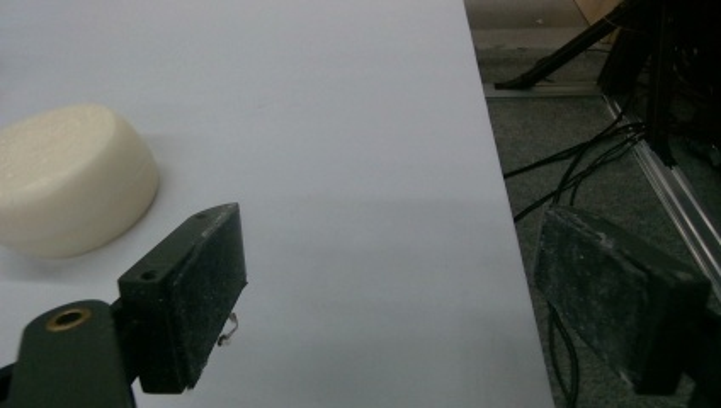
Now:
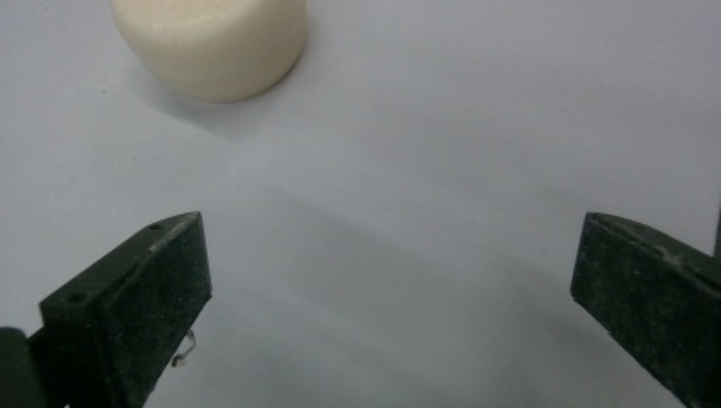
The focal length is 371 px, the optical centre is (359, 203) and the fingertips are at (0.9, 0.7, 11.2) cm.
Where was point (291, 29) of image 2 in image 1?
[137, 174]
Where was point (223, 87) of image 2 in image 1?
[76, 236]
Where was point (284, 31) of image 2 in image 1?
[128, 177]
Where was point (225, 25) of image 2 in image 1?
[66, 180]
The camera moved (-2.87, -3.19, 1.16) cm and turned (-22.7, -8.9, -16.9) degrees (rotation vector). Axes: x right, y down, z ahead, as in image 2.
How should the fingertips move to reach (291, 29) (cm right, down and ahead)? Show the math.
In image 1: (137, 174)
Lens distortion: small
With the camera's turn undone = (137, 174) rotated by (22.7, 8.9, 16.9) degrees = (224, -40)
Disparity in y = -40 - 29 = -69 px
Pixels from centre = -40 - 203 = -243 px
Depth = (focal length * move down - pixels from centre * move ahead) / disparity = (371 * (-3.19) - (-243) * 1.16) / (-69) = (-1183.49 - (-281.88)) / (-69) = -901.61 / (-69) = 13.1 cm
Right of the camera = (x - centre x) * depth / focal length = (291 - 359) * 13.1 / 371 = -2.4 cm
Down from the camera = (y - centre y) * depth / focal length = (29 - 203) * 13.1 / 371 = -6.1 cm
From the fingertips = (right, down, depth) - fingertips = (-2.4, -6.1, 13.1) - (0.9, 0.7, 11.2) = (-3.3, -6.8, 1.9) cm
Between the fingers? no
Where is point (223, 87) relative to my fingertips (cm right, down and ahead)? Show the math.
In image 1: (76, 236)
Lens distortion: small
With the camera's turn undone = (76, 236) rotated by (22.7, 8.9, 16.9) degrees = (163, 15)
Disparity in y = 15 - 87 = -72 px
Pixels from centre = 15 - 203 = -188 px
Depth = (focal length * move down - pixels from centre * move ahead) / disparity = (371 * (-3.19) - (-188) * 1.16) / (-72) = (-1183.49 - (-218.08)) / (-72) = -965.41 / (-72) = 13.4 cm
Right of the camera = (x - centre x) * depth / focal length = (223 - 359) * 13.4 / 371 = -4.9 cm
Down from the camera = (y - centre y) * depth / focal length = (87 - 203) * 13.4 / 371 = -4.2 cm
From the fingertips = (right, down, depth) - fingertips = (-4.9, -4.2, 13.4) - (0.9, 0.7, 11.2) = (-5.8, -4.9, 2.2) cm
Between the fingers? no
